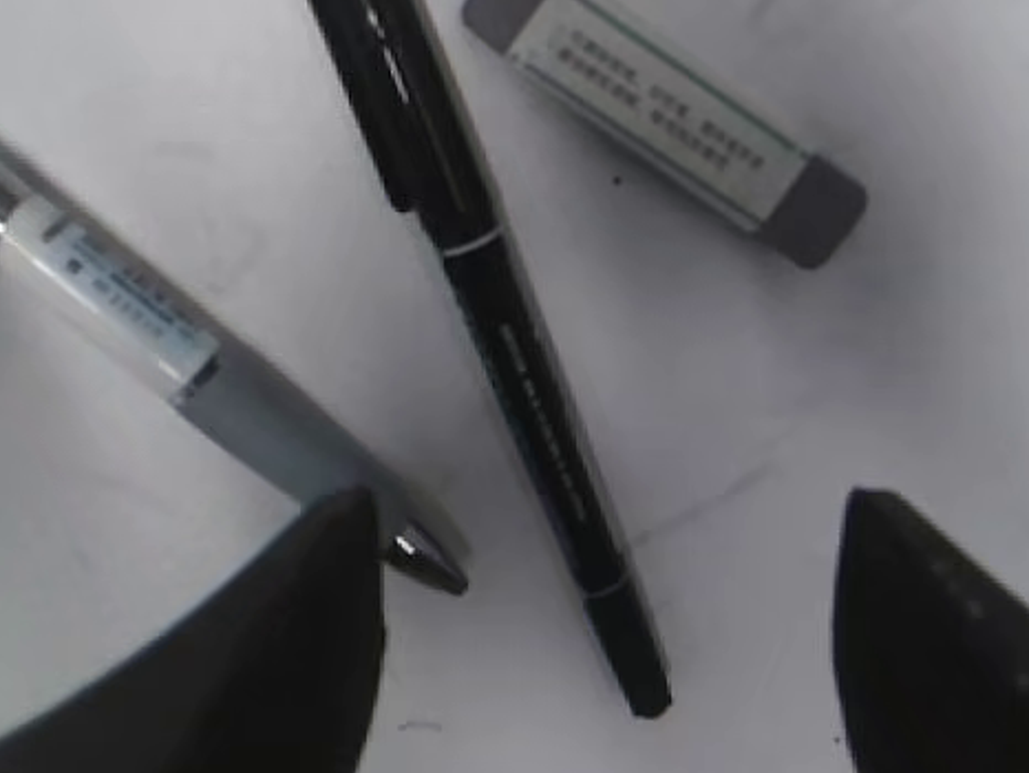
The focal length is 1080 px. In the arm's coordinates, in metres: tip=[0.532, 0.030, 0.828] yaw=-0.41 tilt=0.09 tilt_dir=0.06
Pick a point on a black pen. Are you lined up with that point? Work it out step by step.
Black pen: at (482, 286)
Going straight down, the gripper lands at: (570, 360)
Offset right in the image ≈ -0.013 m
Offset up in the image ≈ 0.016 m
Image right, in the arm's axes = (cos(yaw), sin(yaw)) = (cos(-0.41), sin(-0.41)) = (0.917, -0.399)
Image up, in the arm's axes = (-sin(yaw), cos(yaw)) = (0.399, 0.917)
Move = offset right × image right + offset up × image up = -0.013 × (0.917, -0.399) + 0.016 × (0.399, 0.917) = (-0.006, 0.020) m
Goal = tip + move = (0.532, 0.030) + (-0.006, 0.020) = (0.526, 0.050) m
Distance to move = √((-0.006)² + 0.020²) = 0.021 m
Lined up (within 0.02 m)? 0.021 ≥ 0.02, so no
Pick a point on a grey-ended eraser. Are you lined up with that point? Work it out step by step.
Grey-ended eraser: at (661, 104)
Going straight down, the gripper lands at: (570, 360)
Offset right in the image ≈ 0.012 m
Offset up in the image ≈ 0.042 m
Image right, in the arm's axes = (cos(yaw), sin(yaw)) = (cos(-0.41), sin(-0.41)) = (0.917, -0.399)
Image up, in the arm's axes = (-sin(yaw), cos(yaw)) = (0.399, 0.917)
Move = offset right × image right + offset up × image up = 0.012 × (0.917, -0.399) + 0.042 × (0.399, 0.917) = (0.028, 0.034) m
Goal = tip + move = (0.532, 0.030) + (0.028, 0.034) = (0.560, 0.064) m
Distance to move = √(0.028² + 0.034²) = 0.044 m
Lined up (within 0.02 m)? 0.044 ≥ 0.02, so no
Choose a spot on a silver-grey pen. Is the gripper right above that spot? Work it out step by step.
Silver-grey pen: at (142, 341)
Going straight down, the gripper lands at: (570, 360)
Offset right in the image ≈ -0.065 m
Offset up in the image ≈ 0.007 m
Image right, in the arm's axes = (cos(yaw), sin(yaw)) = (cos(-0.41), sin(-0.41)) = (0.917, -0.399)
Image up, in the arm's axes = (-sin(yaw), cos(yaw)) = (0.399, 0.917)
Move = offset right × image right + offset up × image up = -0.065 × (0.917, -0.399) + 0.007 × (0.399, 0.917) = (-0.057, 0.032) m
Goal = tip + move = (0.532, 0.030) + (-0.057, 0.032) = (0.475, 0.062) m
Distance to move = √((-0.057)² + 0.032²) = 0.065 m
Lined up (within 0.02 m)? 0.065 ≥ 0.02, so no
